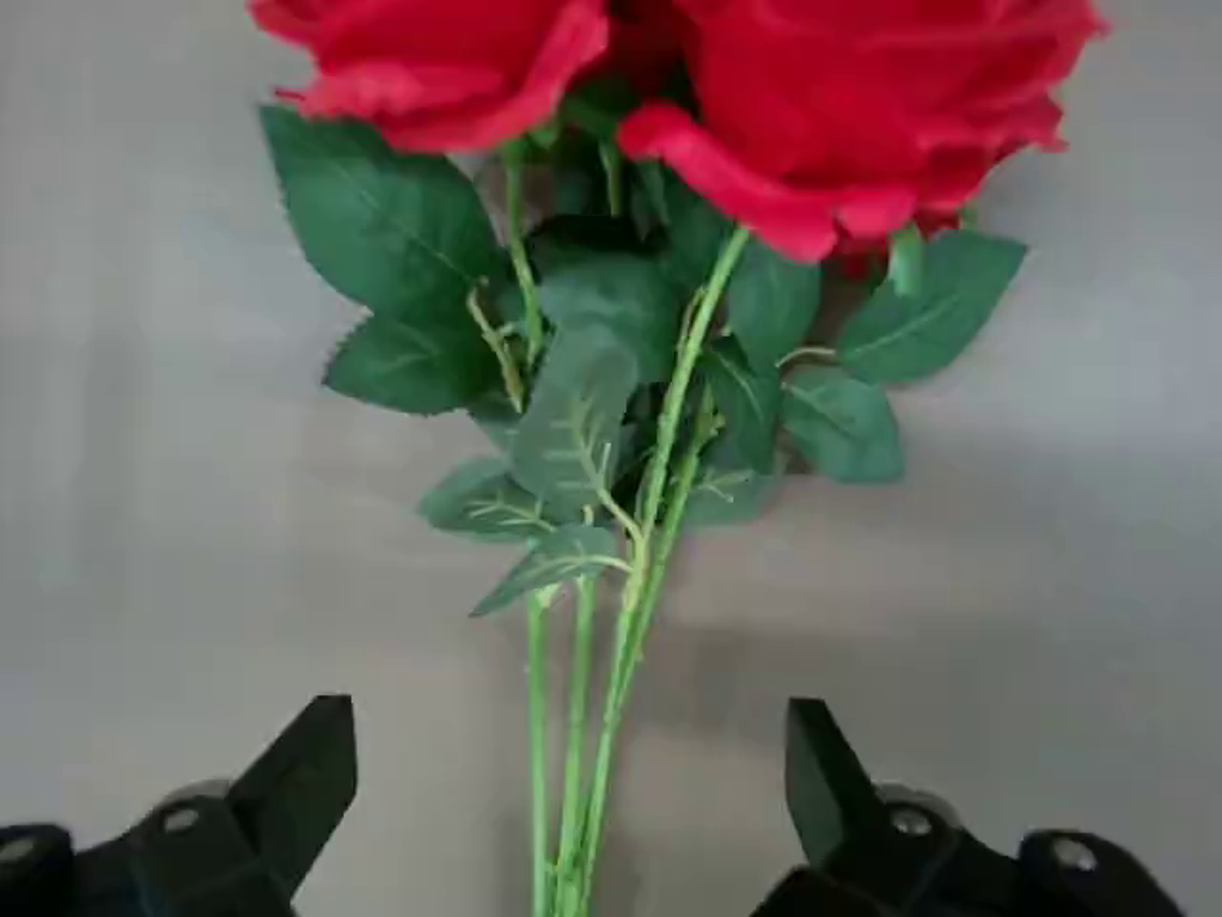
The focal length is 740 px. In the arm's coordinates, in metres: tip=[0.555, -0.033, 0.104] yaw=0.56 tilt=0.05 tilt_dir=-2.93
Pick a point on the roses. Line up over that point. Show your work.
Roses: at (667, 86)
Where the gripper would land: (610, 580)
Offset right in the picture ≈ 0.019 m
Offset up in the picture ≈ 0.130 m
Picture right, in the arm's axes = (cos(yaw), sin(yaw)) = (cos(0.56), sin(0.56)) = (0.847, 0.531)
Picture up, in the arm's axes = (-sin(yaw), cos(yaw)) = (-0.531, 0.847)
Move = offset right × picture right + offset up × picture up = 0.019 × (0.847, 0.531) + 0.130 × (-0.531, 0.847) = (-0.053, 0.120) m
New position = tip + move = (0.555, -0.033) + (-0.053, 0.120) = (0.502, 0.087) m
Length of the move = √((-0.053)² + 0.120²) = 0.131 m
Already lined up (within 0.02 m)? 0.131 ≥ 0.02, so no
